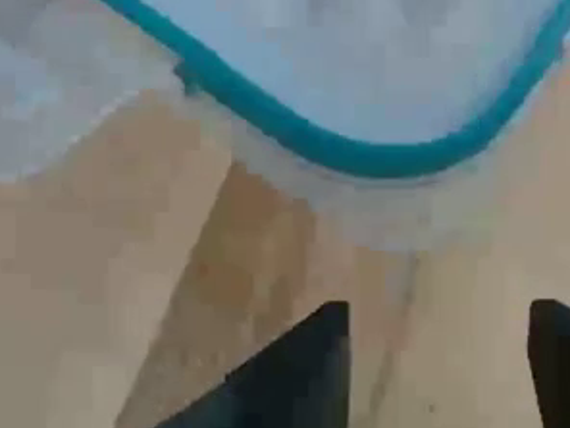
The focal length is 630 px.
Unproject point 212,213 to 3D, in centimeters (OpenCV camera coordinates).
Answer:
(-2.1, 0.0, 19.4)

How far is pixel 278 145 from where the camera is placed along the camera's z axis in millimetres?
211

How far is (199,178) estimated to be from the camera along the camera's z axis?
0.660ft

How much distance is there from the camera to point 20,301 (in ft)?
0.577

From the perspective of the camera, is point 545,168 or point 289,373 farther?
point 545,168

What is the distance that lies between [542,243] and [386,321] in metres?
0.062

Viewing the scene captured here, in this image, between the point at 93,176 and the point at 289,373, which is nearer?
the point at 289,373

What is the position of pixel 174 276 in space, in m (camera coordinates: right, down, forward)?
(-0.030, 0.018, 0.183)

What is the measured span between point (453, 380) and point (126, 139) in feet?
0.410

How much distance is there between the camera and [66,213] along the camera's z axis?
0.622 ft

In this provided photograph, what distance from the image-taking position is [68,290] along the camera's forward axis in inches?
7.03

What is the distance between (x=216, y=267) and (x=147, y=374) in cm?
3.5

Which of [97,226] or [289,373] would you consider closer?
[289,373]

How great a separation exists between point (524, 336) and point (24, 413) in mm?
137

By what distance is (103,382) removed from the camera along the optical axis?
0.547 ft

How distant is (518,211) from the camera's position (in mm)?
204

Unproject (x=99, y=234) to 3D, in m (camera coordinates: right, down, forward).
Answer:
(-0.051, 0.006, 0.187)

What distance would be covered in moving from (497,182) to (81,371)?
0.141 metres

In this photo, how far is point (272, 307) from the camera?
18.0 centimetres

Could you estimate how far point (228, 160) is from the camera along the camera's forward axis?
0.206 m

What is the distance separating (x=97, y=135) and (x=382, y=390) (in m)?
0.118
